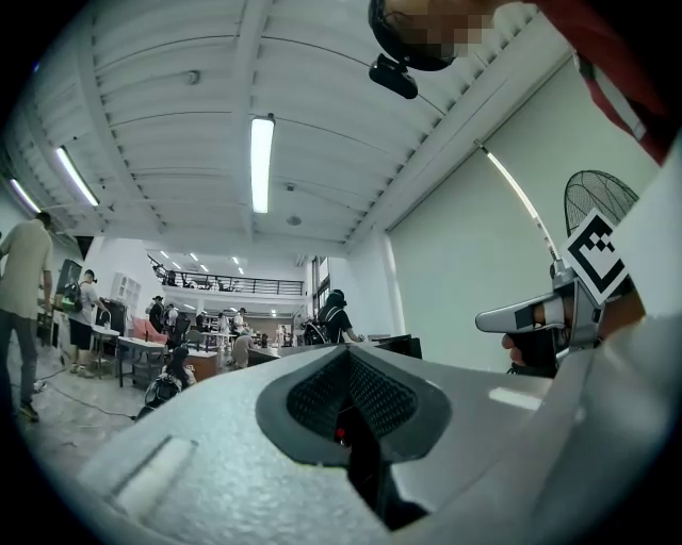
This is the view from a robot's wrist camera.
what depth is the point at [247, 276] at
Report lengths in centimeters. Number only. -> 429.8
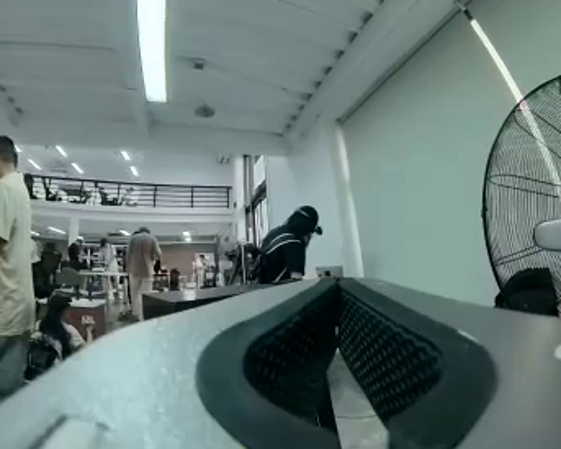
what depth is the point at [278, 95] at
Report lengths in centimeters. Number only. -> 253.2
